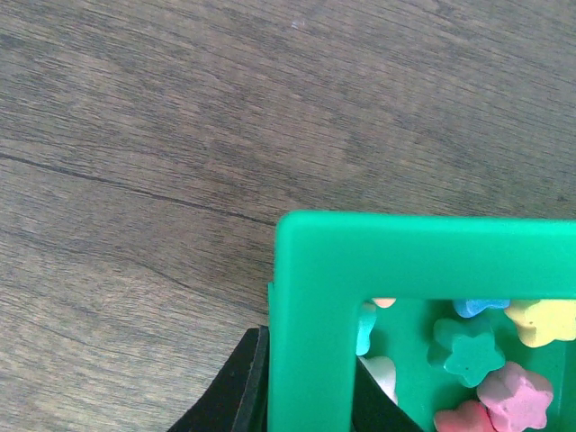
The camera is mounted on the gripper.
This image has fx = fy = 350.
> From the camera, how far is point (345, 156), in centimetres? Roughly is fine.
12 centimetres
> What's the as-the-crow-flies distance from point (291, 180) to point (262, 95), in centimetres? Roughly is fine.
3 centimetres
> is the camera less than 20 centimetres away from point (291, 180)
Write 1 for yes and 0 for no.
1
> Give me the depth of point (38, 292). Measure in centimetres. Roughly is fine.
11 centimetres
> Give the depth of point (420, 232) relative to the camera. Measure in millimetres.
54 millimetres
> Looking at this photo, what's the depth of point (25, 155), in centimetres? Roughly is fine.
11 centimetres
